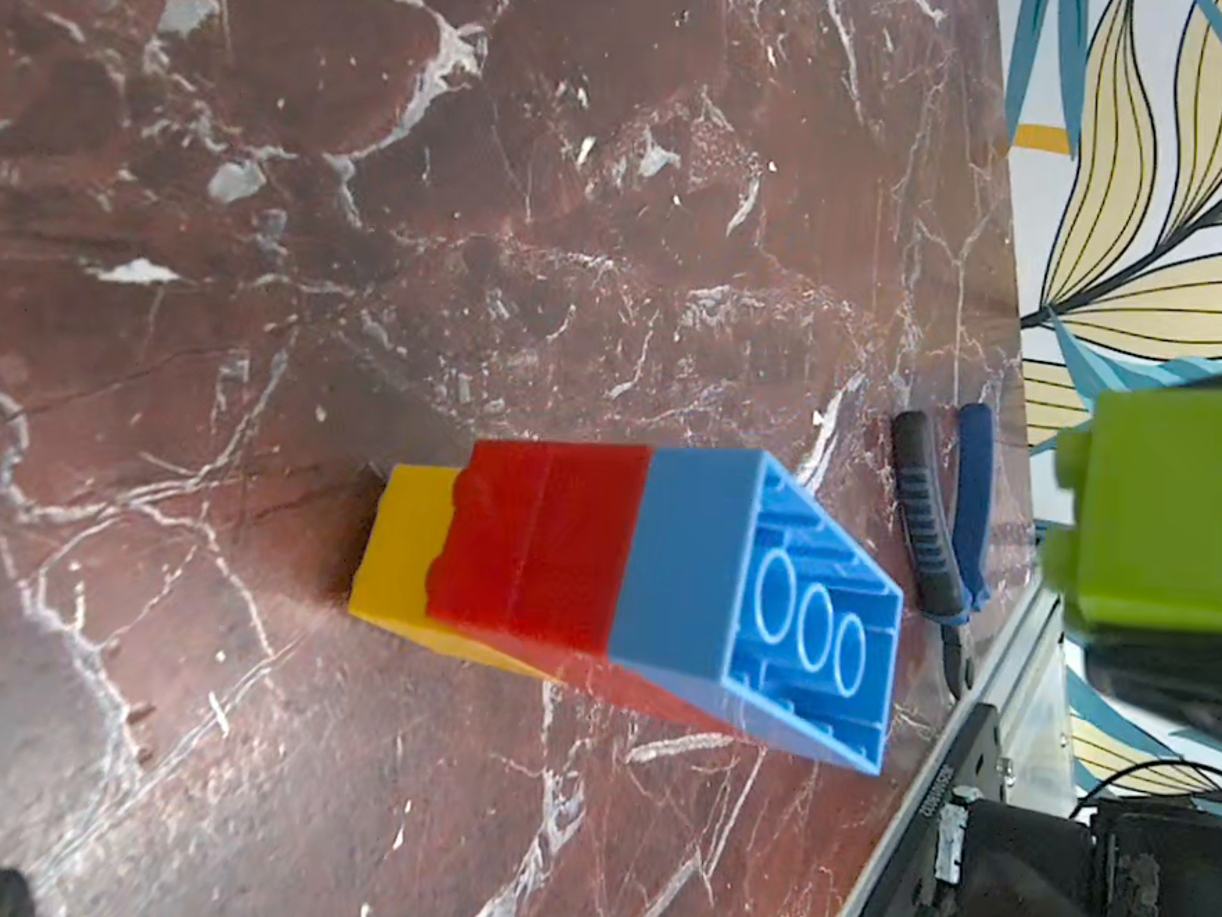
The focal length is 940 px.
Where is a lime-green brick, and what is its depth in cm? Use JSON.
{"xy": [1154, 563], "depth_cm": 12.7}
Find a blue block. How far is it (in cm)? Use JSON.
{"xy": [756, 615], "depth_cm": 13.6}
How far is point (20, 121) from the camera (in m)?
0.15
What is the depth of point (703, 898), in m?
0.32
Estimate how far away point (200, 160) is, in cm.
17.9
